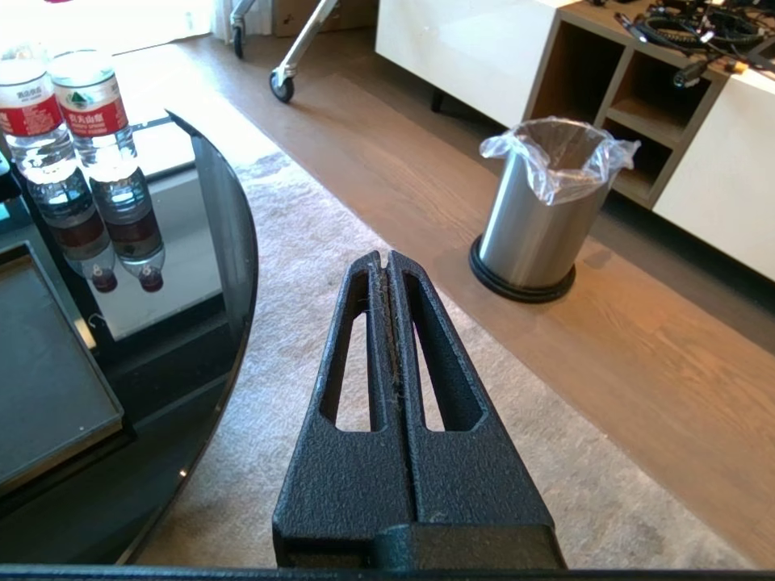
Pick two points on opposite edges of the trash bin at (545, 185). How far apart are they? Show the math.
Real size ≈ 36.6 cm
Endpoints: (507, 296), (569, 120)
Size in pixels = √((569 - 507)² + (296 - 120)²) = 187 px
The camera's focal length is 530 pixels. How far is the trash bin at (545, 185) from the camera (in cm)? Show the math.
Depth = focal length · real size / size in pixels = 530 · 36.6 / 187 = 103.7 cm
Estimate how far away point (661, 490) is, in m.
0.842
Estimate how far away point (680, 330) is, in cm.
107.3
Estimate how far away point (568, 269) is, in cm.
110.3
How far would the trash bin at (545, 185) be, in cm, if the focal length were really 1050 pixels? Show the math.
Depth = focal length · real size / size in pixels = 1050 · 36.6 / 187 = 205.5 cm
